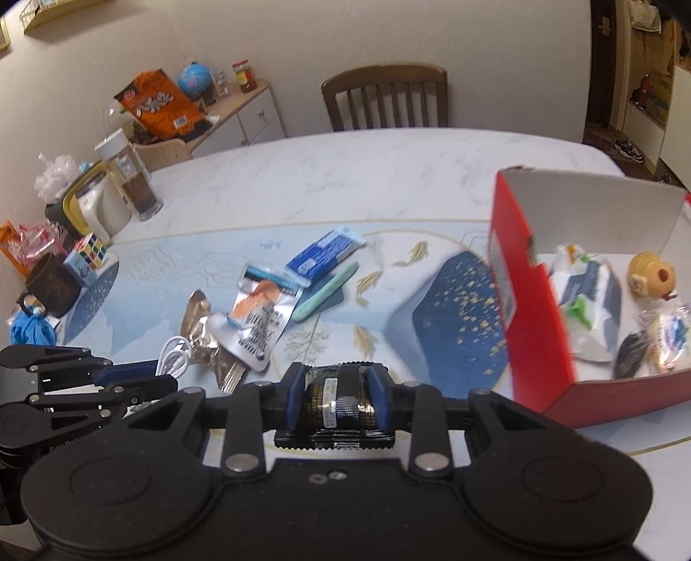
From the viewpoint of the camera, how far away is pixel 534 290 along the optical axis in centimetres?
19.2

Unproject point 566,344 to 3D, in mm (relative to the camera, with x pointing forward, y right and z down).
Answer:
(144, 126, 27)

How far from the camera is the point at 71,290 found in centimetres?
45.8

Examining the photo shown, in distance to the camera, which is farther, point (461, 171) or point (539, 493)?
point (461, 171)

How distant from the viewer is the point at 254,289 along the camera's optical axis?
13.27 inches

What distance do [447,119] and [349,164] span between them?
29.85 inches

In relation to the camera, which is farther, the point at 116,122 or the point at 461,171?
the point at 116,122

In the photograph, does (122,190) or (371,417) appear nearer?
(371,417)

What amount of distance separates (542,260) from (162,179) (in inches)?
32.71

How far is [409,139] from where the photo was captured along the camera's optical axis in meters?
0.540

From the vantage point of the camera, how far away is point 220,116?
0.878 metres

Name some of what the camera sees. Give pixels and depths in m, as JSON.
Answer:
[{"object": "green pen", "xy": [325, 291], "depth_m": 0.339}, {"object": "open red box", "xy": [530, 328], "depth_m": 0.200}, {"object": "black snack packet", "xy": [337, 398], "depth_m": 0.115}]

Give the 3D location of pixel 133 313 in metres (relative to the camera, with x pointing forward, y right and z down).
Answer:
(0.402, -0.298, 0.027)

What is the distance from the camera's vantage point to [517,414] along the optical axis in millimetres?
73

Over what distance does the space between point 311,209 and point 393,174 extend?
140mm

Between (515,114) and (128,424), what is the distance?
1368 millimetres

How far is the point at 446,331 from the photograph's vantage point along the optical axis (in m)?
0.288

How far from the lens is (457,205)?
1.304ft
